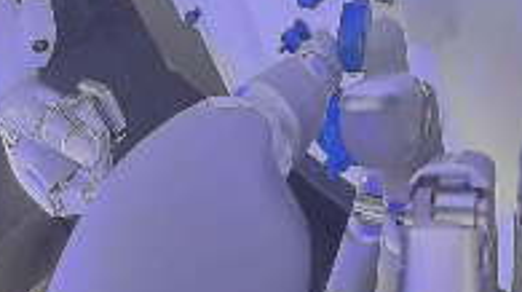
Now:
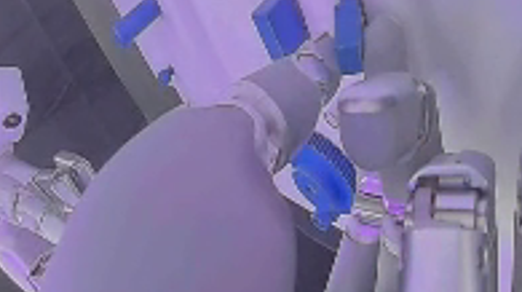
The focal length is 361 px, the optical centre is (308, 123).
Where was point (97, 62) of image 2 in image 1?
[120, 2]
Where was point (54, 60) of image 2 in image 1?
out of view
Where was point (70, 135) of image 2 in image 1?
[94, 64]
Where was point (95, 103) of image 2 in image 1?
[115, 41]
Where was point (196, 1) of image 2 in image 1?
out of view
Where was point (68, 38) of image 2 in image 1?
out of view
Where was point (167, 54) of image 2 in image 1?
out of view
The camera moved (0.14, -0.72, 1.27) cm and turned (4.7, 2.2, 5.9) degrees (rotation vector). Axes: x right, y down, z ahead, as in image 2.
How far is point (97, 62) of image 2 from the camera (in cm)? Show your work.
Match in image 1: (120, 2)
Lens distortion: too large to triangulate
Depth ≈ 110.7 cm
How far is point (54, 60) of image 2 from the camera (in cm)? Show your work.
Match in image 1: out of view, so can't triangulate
Depth ≈ 98.2 cm
